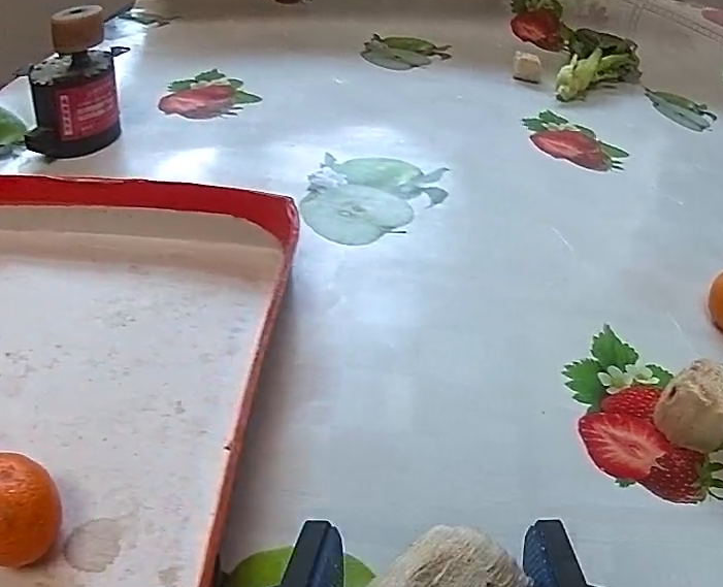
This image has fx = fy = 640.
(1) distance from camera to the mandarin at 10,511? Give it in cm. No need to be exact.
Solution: Its depth is about 16 centimeters.
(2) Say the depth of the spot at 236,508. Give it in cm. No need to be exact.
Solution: The spot at 236,508 sits about 20 centimeters away.
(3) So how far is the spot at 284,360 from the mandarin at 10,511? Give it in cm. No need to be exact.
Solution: Roughly 13 centimeters.
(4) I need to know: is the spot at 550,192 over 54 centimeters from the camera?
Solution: no
